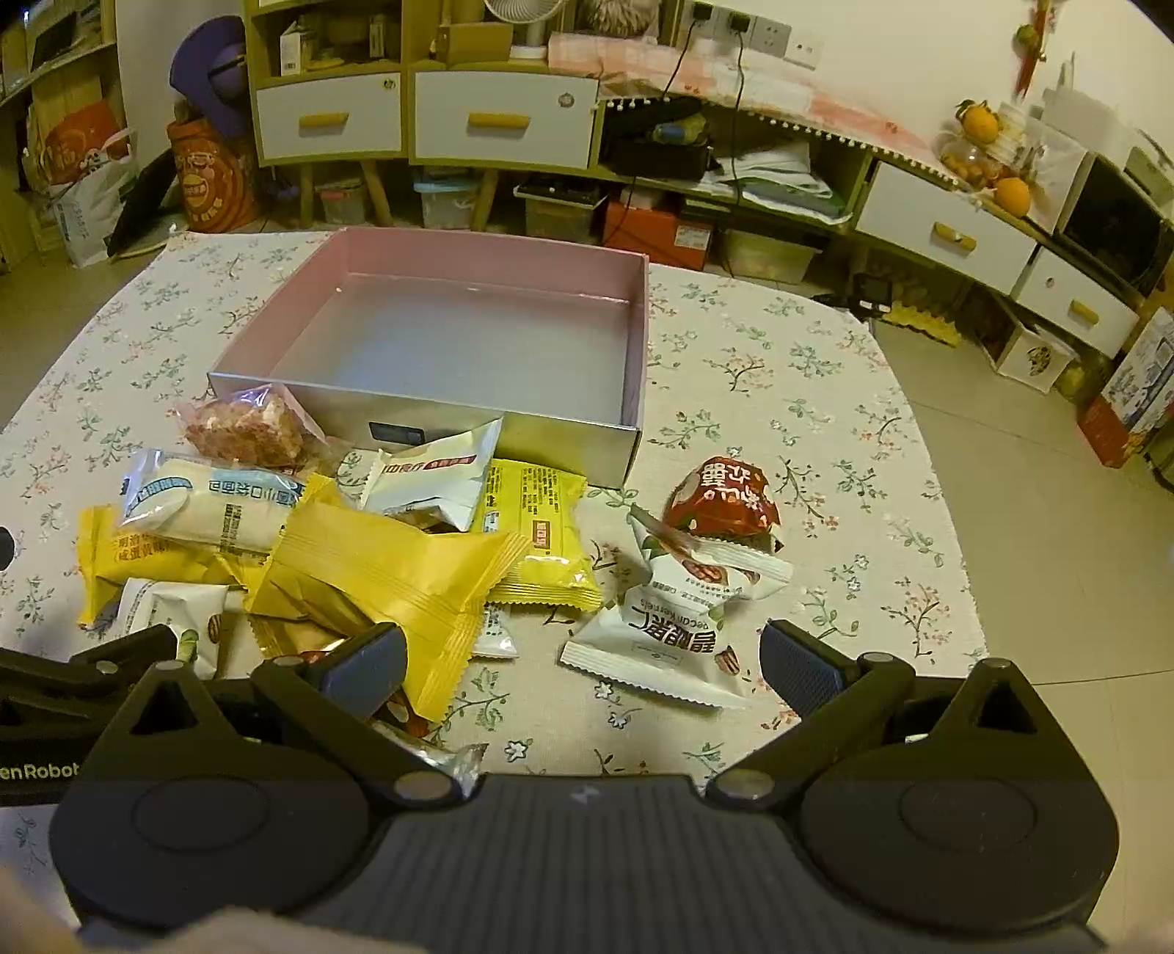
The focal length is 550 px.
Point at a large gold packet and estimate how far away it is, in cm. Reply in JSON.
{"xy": [396, 580], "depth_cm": 18.1}
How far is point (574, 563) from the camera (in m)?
0.229
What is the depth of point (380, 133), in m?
0.883
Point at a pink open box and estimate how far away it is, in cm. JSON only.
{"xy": [637, 342], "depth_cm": 33.1}
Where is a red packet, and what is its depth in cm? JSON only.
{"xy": [723, 499], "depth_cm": 26.5}
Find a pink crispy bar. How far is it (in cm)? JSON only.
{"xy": [242, 433], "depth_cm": 23.7}
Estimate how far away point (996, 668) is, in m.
0.070
